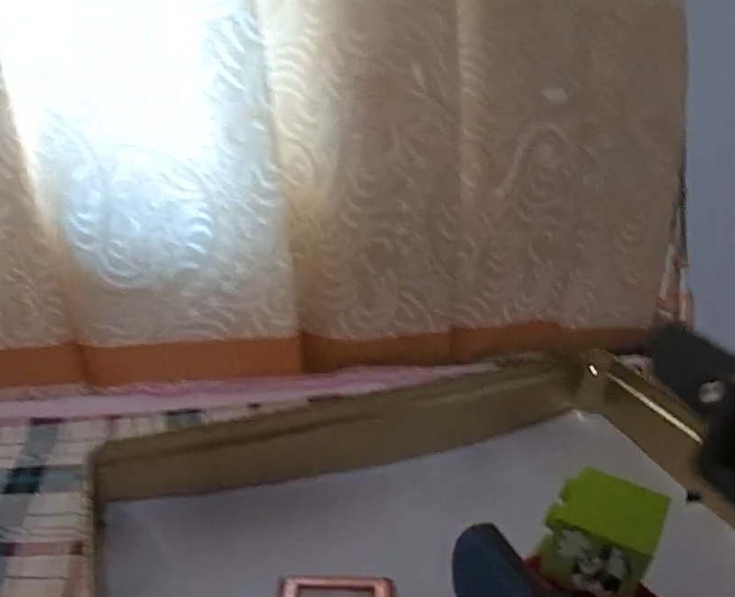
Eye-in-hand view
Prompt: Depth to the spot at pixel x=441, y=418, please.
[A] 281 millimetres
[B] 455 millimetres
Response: A

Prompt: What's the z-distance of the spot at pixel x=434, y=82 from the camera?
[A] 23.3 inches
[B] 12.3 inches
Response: B

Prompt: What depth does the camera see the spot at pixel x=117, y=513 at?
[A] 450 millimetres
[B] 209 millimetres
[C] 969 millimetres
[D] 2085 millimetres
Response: B

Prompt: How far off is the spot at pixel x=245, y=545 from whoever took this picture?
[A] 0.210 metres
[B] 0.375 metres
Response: A

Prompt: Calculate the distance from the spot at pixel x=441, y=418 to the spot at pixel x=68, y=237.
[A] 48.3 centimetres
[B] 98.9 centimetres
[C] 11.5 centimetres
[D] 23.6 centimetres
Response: D

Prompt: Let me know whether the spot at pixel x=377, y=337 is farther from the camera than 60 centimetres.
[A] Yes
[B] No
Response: B

